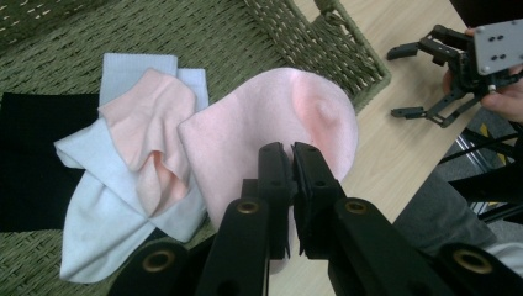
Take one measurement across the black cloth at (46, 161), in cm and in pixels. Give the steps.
Physical span ~ 12.1 cm
Edge pixels: (45, 228), (49, 95)
Apparent span = sqrt((49 - 45)**2 + (228 - 95)**2) = 133 px
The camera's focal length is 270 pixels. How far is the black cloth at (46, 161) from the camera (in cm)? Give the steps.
Distance from the camera = focal length * physical span / apparent span = 270 * 12.1 / 133 = 24.6 cm
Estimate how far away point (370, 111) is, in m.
0.376
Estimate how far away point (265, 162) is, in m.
0.095
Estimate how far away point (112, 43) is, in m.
0.273
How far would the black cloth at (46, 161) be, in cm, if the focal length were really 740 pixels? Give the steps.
Distance from the camera = focal length * physical span / apparent span = 740 * 12.1 / 133 = 67.3 cm
